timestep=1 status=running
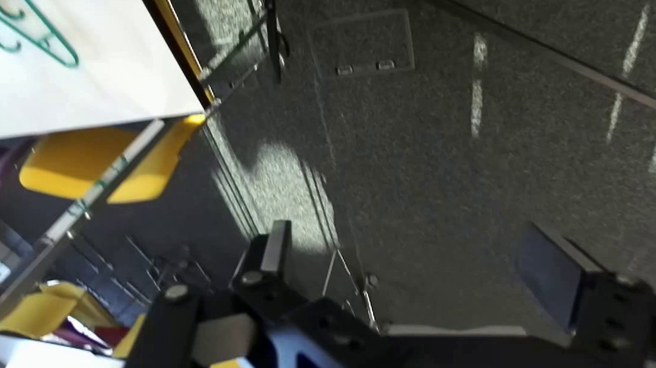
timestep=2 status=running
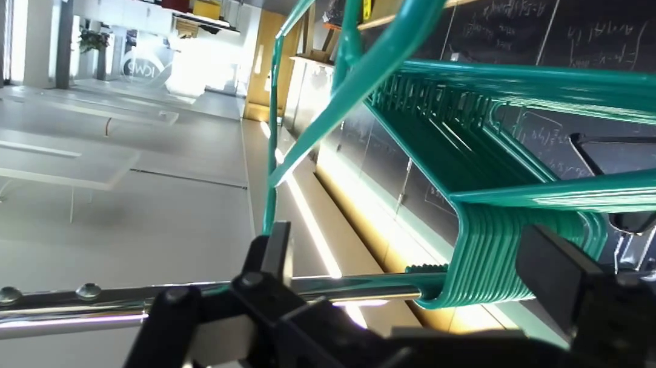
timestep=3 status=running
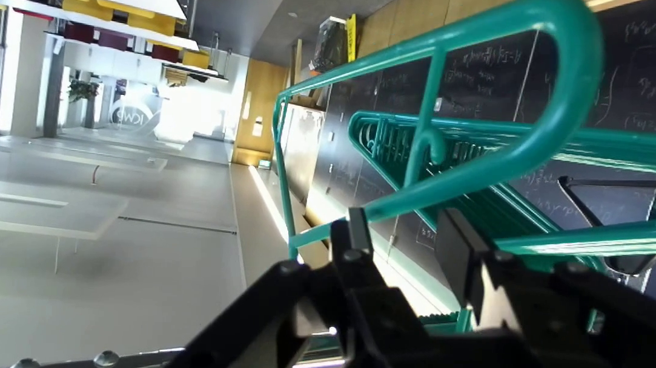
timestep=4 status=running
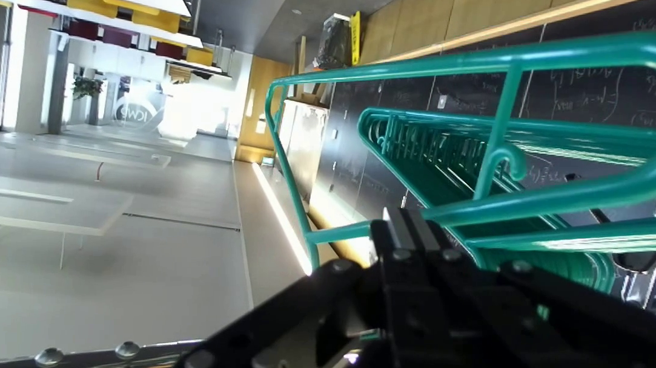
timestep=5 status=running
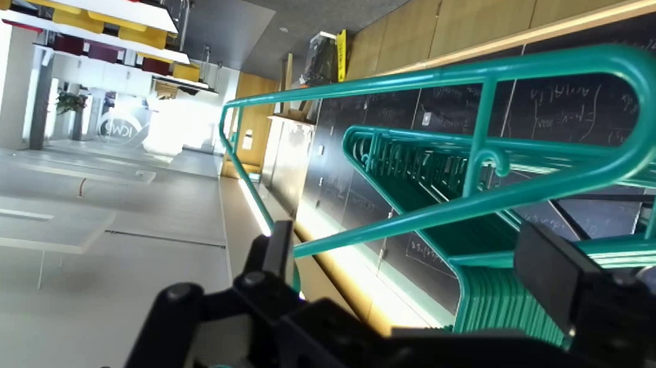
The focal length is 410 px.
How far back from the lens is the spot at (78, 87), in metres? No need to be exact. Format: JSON {"value_m": 6.9}
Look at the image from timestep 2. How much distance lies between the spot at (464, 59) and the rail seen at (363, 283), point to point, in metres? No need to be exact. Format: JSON {"value_m": 2.6}
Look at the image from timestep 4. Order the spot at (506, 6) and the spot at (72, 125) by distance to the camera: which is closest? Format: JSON {"value": "spot at (506, 6)"}
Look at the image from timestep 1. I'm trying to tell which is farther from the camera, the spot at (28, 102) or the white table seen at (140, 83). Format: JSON {"value": "spot at (28, 102)"}
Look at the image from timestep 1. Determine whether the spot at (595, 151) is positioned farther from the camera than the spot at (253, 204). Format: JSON {"value": false}
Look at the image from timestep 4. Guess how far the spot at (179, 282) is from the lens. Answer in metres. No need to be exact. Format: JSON {"value_m": 3.2}
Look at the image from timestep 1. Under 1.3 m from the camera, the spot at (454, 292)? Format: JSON {"value": false}
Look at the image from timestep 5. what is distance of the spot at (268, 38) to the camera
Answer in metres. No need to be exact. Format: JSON {"value_m": 6.0}
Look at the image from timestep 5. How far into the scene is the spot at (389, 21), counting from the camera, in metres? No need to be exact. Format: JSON {"value_m": 4.0}
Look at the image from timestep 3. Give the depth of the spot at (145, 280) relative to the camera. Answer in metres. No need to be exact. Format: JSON {"value_m": 3.2}
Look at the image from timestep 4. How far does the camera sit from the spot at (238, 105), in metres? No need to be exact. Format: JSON {"value_m": 7.7}
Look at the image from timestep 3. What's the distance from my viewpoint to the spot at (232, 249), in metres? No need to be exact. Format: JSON {"value_m": 4.2}
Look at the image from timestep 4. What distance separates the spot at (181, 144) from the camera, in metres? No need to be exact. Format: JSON {"value_m": 7.5}
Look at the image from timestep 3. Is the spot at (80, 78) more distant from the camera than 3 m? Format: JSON {"value": true}
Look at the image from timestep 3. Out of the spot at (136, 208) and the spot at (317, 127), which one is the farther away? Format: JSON {"value": "spot at (317, 127)"}
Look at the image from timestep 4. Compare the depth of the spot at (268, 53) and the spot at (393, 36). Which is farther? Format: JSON {"value": "spot at (268, 53)"}
